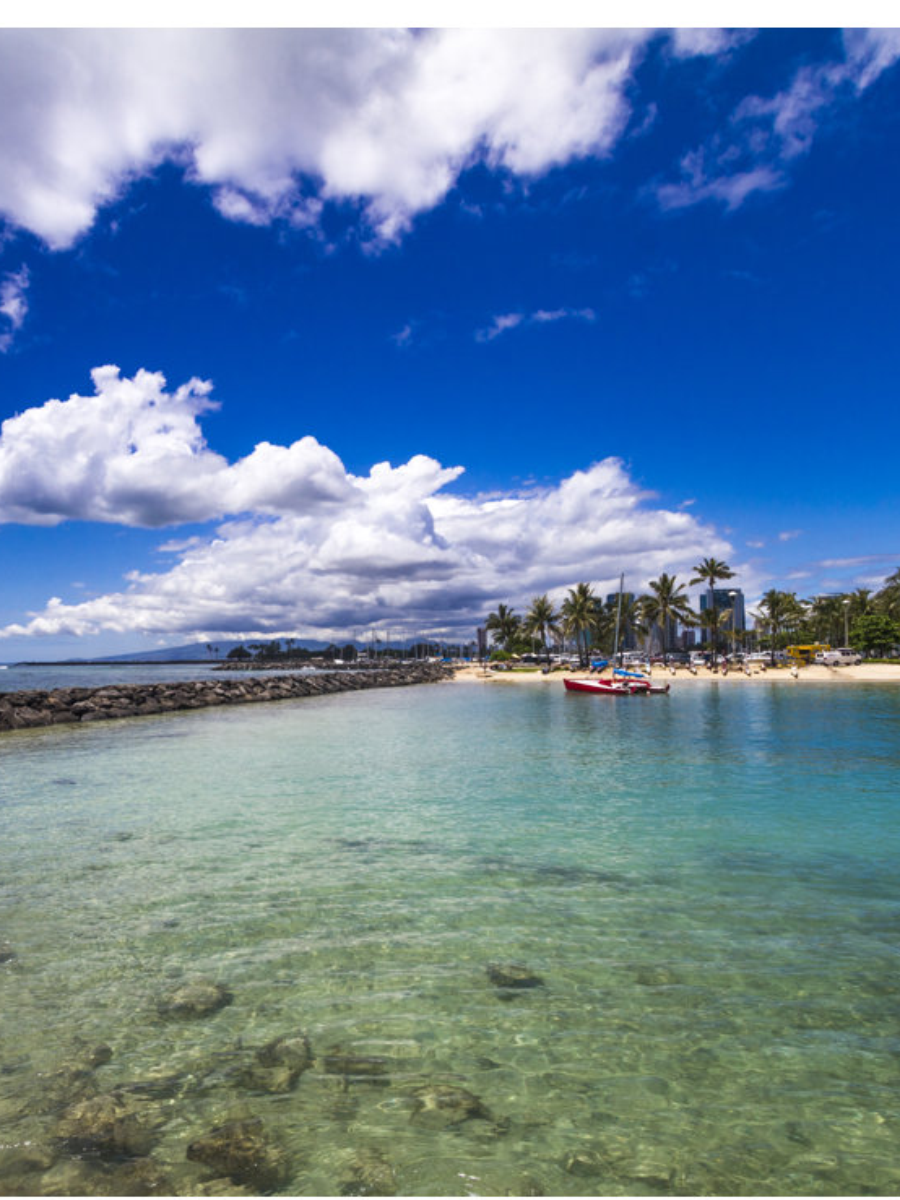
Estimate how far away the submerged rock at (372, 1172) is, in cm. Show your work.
Edge pixels: (339, 1183), (398, 1183)
Real span ≈ 32.4 cm
Span in the image = 398 − 339 = 59 px
Focal length ≈ 730 px
Depth = focal length × real span / span in the image = 730 × 32.4 / 59 = 400.9 cm
